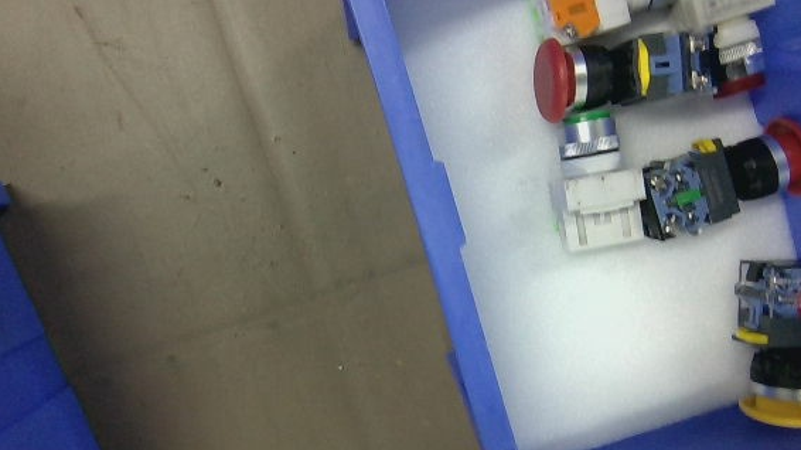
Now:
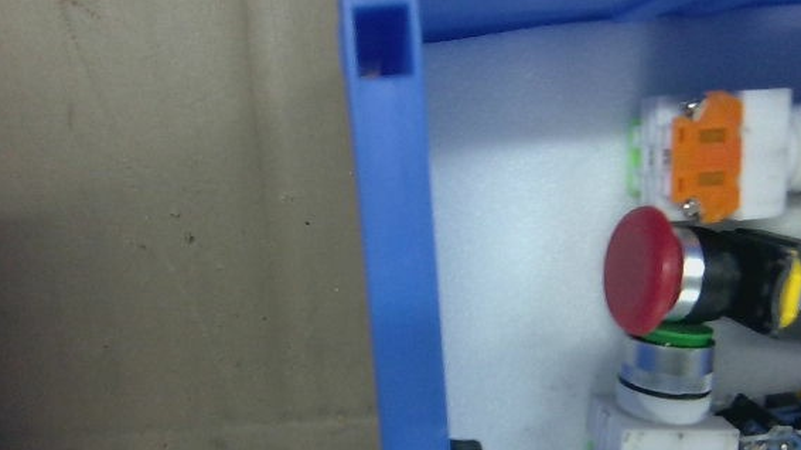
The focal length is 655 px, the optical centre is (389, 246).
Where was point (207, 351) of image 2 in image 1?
[248, 260]
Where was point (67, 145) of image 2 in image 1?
[121, 140]
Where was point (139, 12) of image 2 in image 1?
[148, 39]
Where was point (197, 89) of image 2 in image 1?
[198, 80]
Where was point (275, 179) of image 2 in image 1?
[264, 127]
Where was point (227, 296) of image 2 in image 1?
[252, 217]
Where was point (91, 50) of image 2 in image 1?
[123, 72]
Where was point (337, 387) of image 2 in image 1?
[344, 263]
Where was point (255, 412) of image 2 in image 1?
[292, 295]
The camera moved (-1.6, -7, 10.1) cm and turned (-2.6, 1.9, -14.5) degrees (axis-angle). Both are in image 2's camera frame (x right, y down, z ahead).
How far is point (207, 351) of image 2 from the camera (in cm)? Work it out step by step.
Match in image 1: (248, 260)
Lens distortion: small
Without the rotation = (248, 260) rotated by (2.6, -1.9, 14.5) degrees = (230, 192)
Shift in y = 192 - 351 = -159 px
Pixels from centre = 192 - 246 = -54 px
Depth = (focal length * move down - pixels from centre * move ahead) / shift = (655 * (-7) - (-54) * 10.1) / (-159) = (-4585 - (-545.4)) / (-159) = -4039.6 / (-159) = 25.4 cm
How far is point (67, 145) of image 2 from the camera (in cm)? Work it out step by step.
Match in image 1: (121, 140)
Lens distortion: small
Without the rotation = (121, 140) rotated by (2.6, -1.9, 14.5) degrees = (132, 40)
Shift in y = 40 - 145 = -105 px
Pixels from centre = 40 - 246 = -206 px
Depth = (focal length * move down - pixels from centre * move ahead) / shift = (655 * (-7) - (-206) * 10.1) / (-105) = (-4585 - (-2080.6)) / (-105) = -2504.4 / (-105) = 23.9 cm
